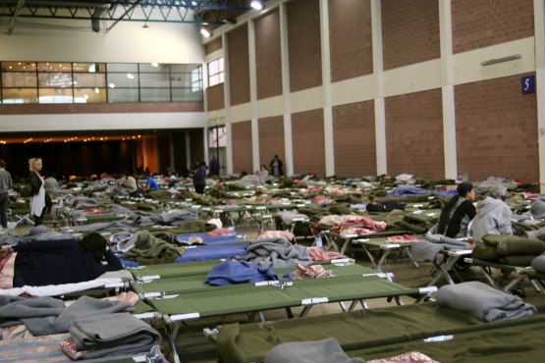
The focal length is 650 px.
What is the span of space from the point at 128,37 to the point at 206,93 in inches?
183

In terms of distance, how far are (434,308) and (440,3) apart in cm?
1380

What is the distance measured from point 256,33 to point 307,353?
25220 mm

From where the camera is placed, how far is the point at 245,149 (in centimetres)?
2900

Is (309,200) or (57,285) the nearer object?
(57,285)

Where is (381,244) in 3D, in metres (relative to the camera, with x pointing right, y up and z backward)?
(1.21, -0.70, -7.23)

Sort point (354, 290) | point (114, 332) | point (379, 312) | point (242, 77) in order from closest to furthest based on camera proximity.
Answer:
point (114, 332) < point (379, 312) < point (354, 290) < point (242, 77)

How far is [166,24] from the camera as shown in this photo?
31746 millimetres

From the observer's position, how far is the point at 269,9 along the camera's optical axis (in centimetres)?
2581

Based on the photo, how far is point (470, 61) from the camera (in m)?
16.1

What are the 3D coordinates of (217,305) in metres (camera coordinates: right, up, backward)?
(-0.41, -0.93, -4.89)

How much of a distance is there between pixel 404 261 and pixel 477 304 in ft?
15.5

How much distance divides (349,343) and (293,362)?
727mm

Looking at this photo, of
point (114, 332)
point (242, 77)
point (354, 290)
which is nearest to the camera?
point (114, 332)

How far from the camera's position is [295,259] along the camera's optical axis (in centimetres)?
650

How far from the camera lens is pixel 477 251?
6.08 meters

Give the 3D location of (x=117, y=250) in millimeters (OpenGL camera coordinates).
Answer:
(-1797, -801, -7532)

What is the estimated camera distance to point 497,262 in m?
5.86

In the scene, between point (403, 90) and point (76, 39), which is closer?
point (403, 90)

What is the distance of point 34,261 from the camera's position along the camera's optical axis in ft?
19.0

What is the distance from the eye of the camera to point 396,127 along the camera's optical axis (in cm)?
1894

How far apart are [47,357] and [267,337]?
1.27 meters

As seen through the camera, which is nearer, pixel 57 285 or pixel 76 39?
pixel 57 285
